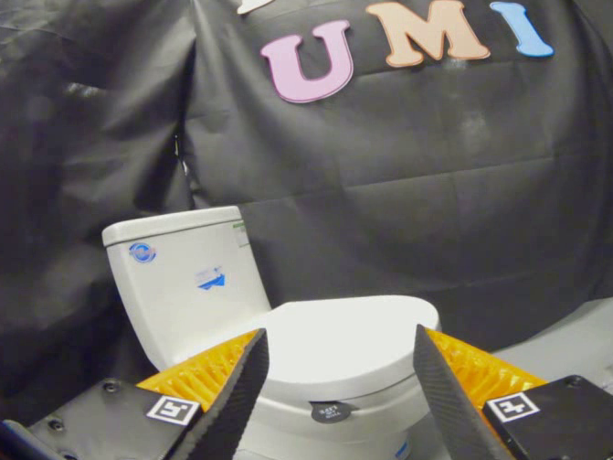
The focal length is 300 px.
The photo places pixel (284,172) at a depth of 87.8 centimetres.
The camera is separated from the tank located at (184,280) by 56.3 centimetres.
Relative to pixel (103,246), pixel (381,208) is further back by 17.7 centimetres.
The estimated distance from pixel (173,405) to pixel (594,170) is 106.6 centimetres.
The estimated distance from pixel (139,48) to pixel (284,172) is 75.0 centimetres.
Pixel (139,48) appears at a camera distance of 71.6 centimetres.
